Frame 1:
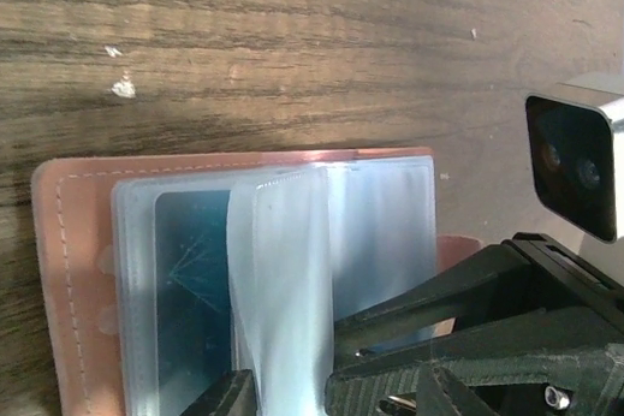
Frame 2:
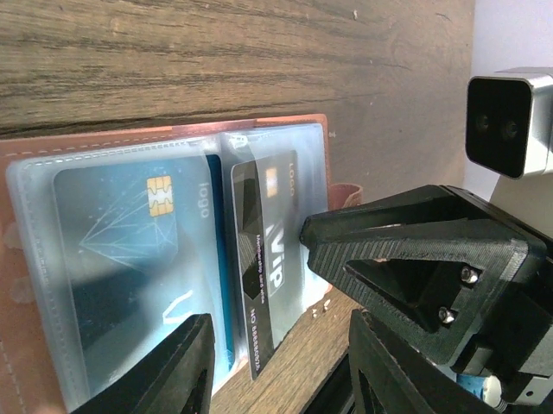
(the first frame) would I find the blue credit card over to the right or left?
left
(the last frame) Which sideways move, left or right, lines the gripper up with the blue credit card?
left
